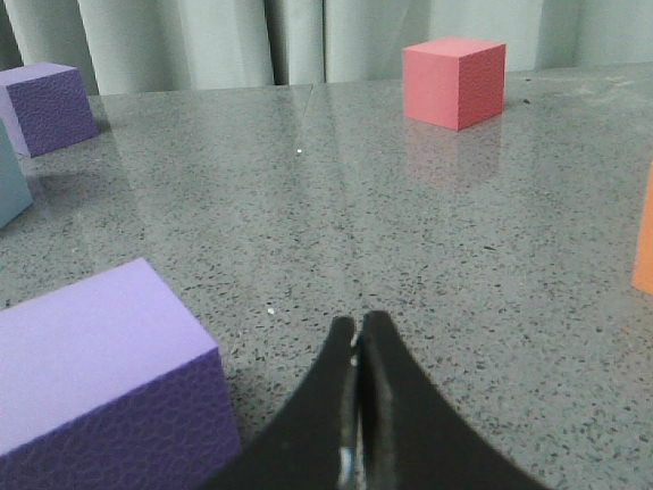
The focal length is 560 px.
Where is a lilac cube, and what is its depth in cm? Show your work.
Position in the image: (47, 115)
Edge pixels: (30, 65), (56, 148)
Apparent span = √((56 - 30)² + (148 - 65)²) = 87 px
Physical span ≈ 7.8 cm
Distance = focal length × physical span / apparent span = 560 × 7.8 / 87 = 50.2 cm
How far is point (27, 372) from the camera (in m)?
0.145
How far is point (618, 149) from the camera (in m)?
0.400
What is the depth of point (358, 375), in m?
0.091
